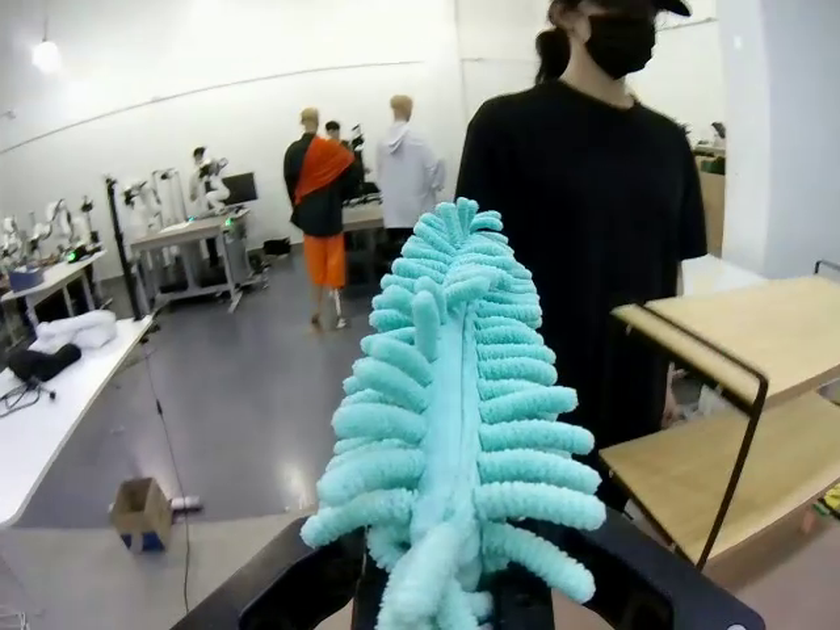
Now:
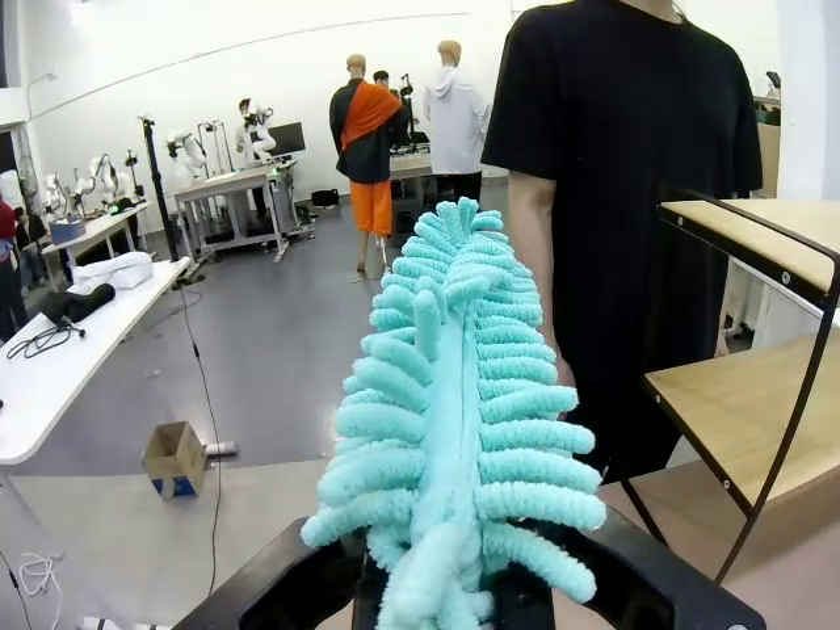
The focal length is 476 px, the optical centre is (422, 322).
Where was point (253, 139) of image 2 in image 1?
[207, 189]
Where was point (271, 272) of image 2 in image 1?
[225, 322]
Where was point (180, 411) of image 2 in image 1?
[145, 467]
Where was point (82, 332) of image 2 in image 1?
[52, 394]
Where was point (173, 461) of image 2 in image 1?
[141, 516]
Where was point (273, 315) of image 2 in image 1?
[230, 368]
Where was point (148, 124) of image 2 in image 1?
[111, 183]
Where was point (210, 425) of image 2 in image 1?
[174, 480]
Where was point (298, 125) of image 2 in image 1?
[251, 175]
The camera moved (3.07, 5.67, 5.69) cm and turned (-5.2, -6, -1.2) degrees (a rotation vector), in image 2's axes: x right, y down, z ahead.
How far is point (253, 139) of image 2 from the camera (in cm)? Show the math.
Match in image 1: (207, 189)
Lens distortion: too large to triangulate
Depth ≈ 430.4 cm
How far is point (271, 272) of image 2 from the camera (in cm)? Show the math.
Match in image 1: (225, 322)
Lens distortion: too large to triangulate
Depth ≈ 404.6 cm
